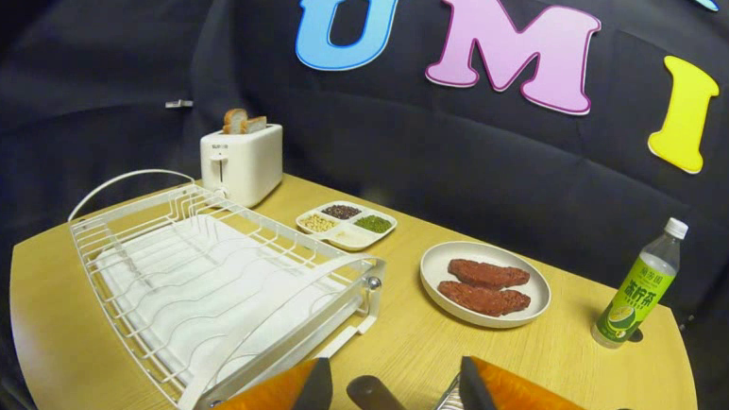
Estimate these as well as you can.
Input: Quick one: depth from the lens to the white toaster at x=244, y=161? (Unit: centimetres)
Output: Around 53.0 cm.
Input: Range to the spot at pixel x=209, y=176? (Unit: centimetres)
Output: Around 53.2 cm.
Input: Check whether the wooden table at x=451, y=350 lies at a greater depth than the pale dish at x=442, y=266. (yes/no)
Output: No.
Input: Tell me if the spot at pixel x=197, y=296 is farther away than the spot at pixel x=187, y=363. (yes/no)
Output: Yes.
